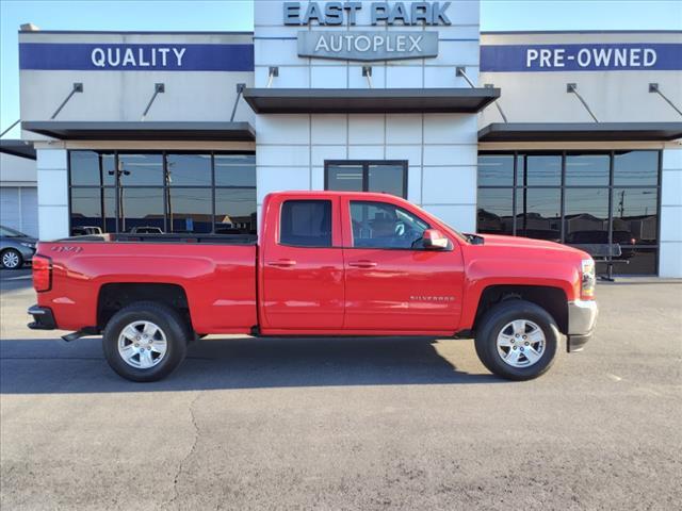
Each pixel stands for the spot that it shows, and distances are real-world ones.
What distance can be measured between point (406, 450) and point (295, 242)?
2.49 metres

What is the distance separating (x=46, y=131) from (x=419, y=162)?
9532 mm

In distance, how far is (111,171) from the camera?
45.8 ft

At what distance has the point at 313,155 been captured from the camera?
12.6 meters

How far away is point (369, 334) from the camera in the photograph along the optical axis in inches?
209

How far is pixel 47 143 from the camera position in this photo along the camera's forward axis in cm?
1368

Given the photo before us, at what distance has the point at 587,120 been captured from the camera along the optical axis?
1345cm

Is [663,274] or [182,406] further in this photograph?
[663,274]

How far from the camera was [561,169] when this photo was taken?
13742mm

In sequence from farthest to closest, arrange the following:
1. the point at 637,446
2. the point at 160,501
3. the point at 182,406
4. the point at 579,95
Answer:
the point at 579,95 > the point at 182,406 > the point at 637,446 > the point at 160,501

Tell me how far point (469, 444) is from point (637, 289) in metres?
9.98

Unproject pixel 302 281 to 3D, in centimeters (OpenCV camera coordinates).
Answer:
(-41, 27, 516)

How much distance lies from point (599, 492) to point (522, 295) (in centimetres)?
267

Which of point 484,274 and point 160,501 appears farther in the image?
point 484,274

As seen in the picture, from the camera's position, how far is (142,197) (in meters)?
14.0

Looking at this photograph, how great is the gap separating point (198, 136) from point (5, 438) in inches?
407

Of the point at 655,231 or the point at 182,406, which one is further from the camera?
the point at 655,231

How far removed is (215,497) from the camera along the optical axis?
3.04 m

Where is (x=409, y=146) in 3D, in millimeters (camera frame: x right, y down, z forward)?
(1761, -2798, 12594)

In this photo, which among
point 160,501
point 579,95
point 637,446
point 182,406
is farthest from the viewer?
point 579,95

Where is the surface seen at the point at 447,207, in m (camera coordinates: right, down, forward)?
(2.72, -1.24, 12.59)

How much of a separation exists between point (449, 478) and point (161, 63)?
1364cm

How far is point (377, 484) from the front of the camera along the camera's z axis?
125 inches
